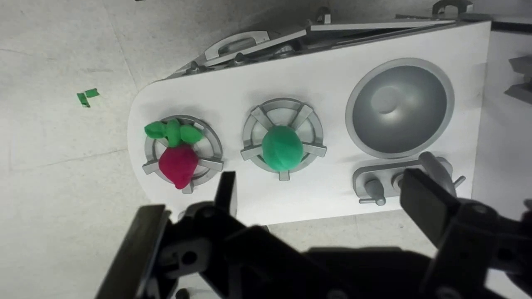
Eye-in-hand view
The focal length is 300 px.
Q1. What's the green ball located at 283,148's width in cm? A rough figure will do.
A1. 6 cm

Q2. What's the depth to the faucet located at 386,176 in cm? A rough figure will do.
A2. 51 cm

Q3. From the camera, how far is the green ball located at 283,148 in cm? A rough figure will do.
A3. 44 cm

